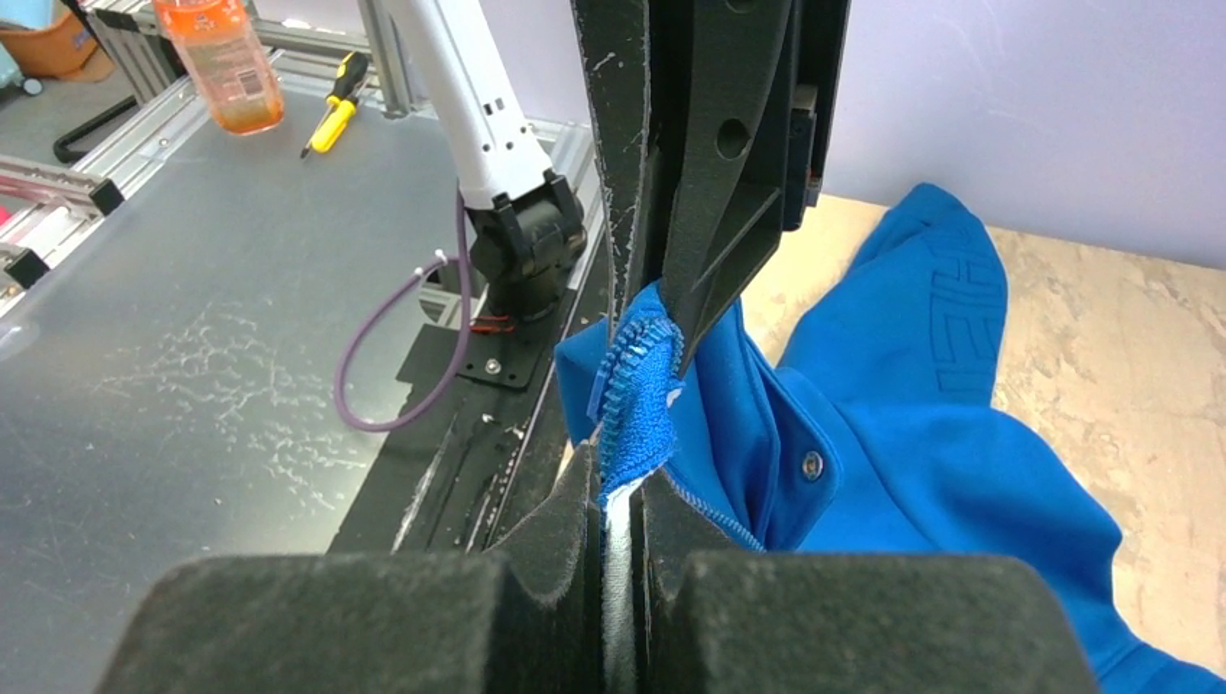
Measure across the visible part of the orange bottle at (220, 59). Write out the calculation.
Physical size ≈ 8.3 cm
Opposite edges: (189, 74), (259, 42)
Size in pixels = √((259 − 189)² + (74 − 42)²) = 77 px
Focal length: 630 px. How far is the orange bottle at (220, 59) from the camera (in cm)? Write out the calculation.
Depth = focal length × physical size ÷ size in pixels = 630 × 8.3 ÷ 77 = 67.9 cm
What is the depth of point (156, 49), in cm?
103.6
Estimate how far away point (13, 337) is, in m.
0.570
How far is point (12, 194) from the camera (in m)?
0.677
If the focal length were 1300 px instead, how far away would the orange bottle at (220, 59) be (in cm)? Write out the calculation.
Depth = focal length × physical size ÷ size in pixels = 1300 × 8.3 ÷ 77 = 140.1 cm
